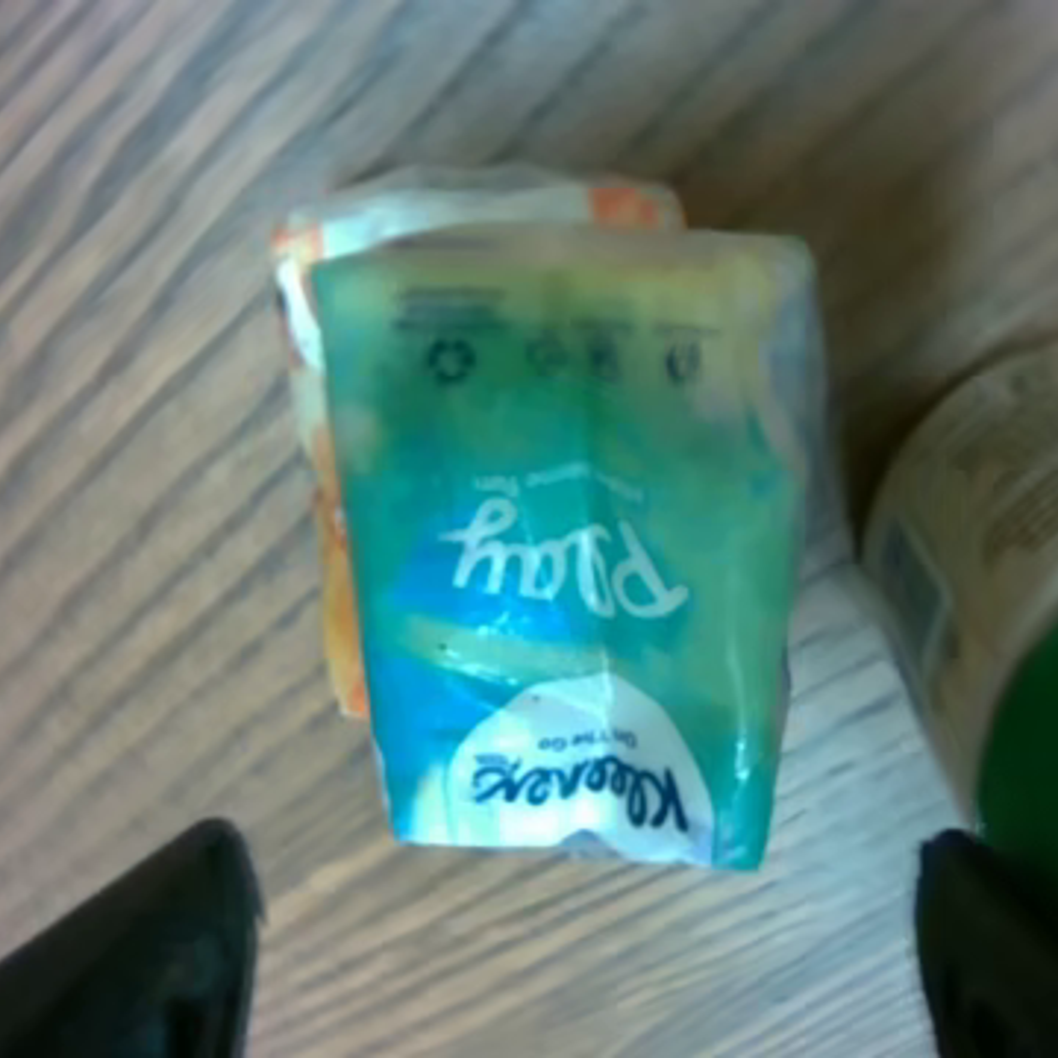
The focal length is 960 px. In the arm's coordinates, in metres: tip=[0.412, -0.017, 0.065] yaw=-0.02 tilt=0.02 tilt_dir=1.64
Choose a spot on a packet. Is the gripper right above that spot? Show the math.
Packet: pixel (580, 386)
Where the gripper would land: (608, 766)
Offset right in the image ≈ -0.003 m
Offset up in the image ≈ 0.045 m
Image right, in the arm's axes = (cos(yaw), sin(yaw)) = (cos(-0.02), sin(-0.02)) = (1.000, -0.020)
Image up, in the arm's axes = (-sin(yaw), cos(yaw)) = (0.020, 1.000)
Move = offset right · image right + offset up · image up = -0.003 · (1.000, -0.020) + 0.045 · (0.020, 1.000) = (-0.002, 0.045) m
Goal = tip + move = (0.412, -0.017) + (-0.002, 0.045) = (0.410, 0.028) m
Distance to move = √((-0.002)² + 0.045²) = 0.045 m
Lined up (within 0.02 m)? 0.045 ≥ 0.02, so no
